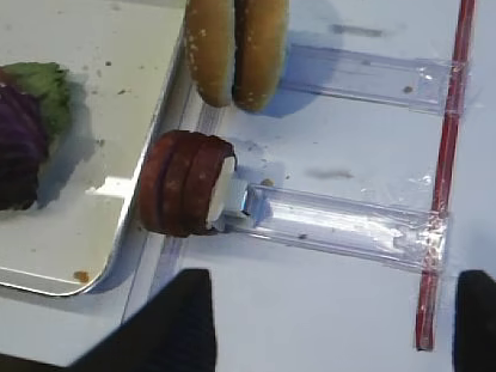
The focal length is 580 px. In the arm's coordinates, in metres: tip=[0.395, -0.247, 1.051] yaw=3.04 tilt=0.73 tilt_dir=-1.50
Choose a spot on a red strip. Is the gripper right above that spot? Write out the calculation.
Red strip: at (455, 99)
Spot straight below the gripper: (393, 343)
Gap right in the image ~ 0.047 m
Gap up in the image ~ 0.160 m
Image right, in the arm's axes = (cos(yaw), sin(yaw)) = (cos(3.04), sin(3.04)) = (-0.995, 0.101)
Image up, in the arm's axes = (-sin(yaw), cos(yaw)) = (-0.101, -0.995)
Move = gap right * image right + gap up * image up = 0.047 * (-0.995, 0.101) + 0.160 * (-0.101, -0.995) = (-0.063, -0.154) m
Goal = tip + move = (0.395, -0.247) + (-0.063, -0.154) = (0.332, -0.401) m
Distance to move = sqrt((-0.063)**2 + (-0.154)**2) = 0.166 m
Lined up (within 0.02 m)? 0.166 >= 0.02, so no
